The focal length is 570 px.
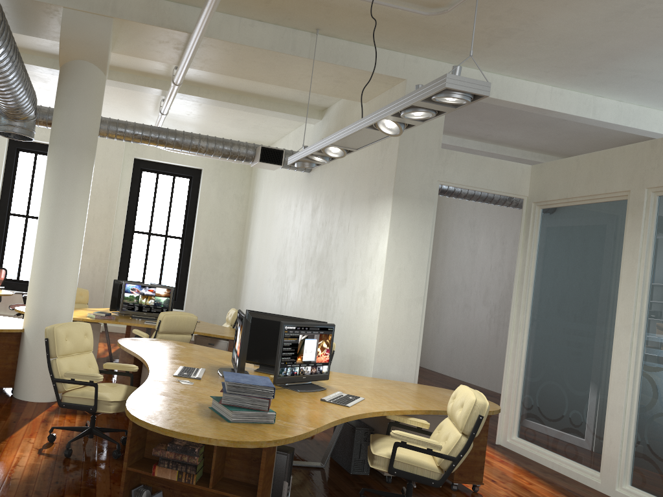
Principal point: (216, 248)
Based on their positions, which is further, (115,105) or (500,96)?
(115,105)

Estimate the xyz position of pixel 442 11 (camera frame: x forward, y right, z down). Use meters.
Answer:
(5.56, 2.19, -2.29)

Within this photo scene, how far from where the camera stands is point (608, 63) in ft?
20.6

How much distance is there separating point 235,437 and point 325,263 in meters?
5.51

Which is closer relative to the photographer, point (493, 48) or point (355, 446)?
point (355, 446)

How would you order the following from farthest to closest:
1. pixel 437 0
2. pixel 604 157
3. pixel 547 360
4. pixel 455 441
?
pixel 547 360, pixel 604 157, pixel 437 0, pixel 455 441

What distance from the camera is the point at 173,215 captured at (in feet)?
69.6

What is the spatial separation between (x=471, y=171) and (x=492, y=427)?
359 cm

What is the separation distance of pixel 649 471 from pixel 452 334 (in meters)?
7.79

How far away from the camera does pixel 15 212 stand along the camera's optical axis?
733 inches

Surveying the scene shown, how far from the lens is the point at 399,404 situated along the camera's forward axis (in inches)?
185

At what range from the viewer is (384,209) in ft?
22.3

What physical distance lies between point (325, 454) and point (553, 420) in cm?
290

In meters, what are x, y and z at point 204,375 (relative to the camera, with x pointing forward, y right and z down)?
(4.86, -0.10, 1.07)

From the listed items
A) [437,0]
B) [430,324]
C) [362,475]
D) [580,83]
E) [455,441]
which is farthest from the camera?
[430,324]

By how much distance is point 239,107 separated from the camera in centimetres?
924

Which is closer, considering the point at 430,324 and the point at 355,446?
the point at 355,446

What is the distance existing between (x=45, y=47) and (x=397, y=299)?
5.82 metres

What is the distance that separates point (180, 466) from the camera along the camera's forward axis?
334 centimetres

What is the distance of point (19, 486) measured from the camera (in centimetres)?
390

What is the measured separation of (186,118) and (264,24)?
15.3 ft

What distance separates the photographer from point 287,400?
427 centimetres

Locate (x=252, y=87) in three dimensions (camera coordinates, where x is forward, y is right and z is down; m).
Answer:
(8.64, 0.53, -2.42)
